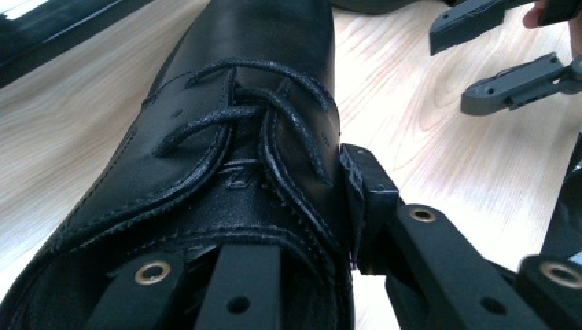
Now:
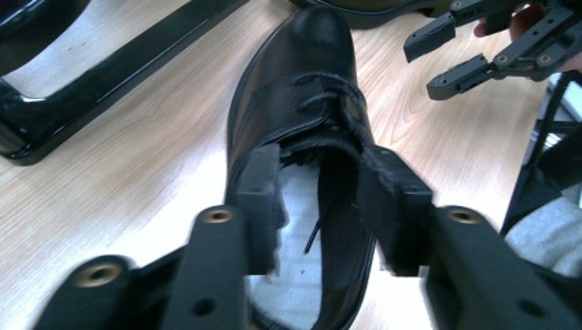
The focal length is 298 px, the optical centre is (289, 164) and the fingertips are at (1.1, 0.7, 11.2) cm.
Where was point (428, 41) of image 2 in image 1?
[464, 27]
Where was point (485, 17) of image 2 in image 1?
[543, 0]
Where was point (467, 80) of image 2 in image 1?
[524, 92]
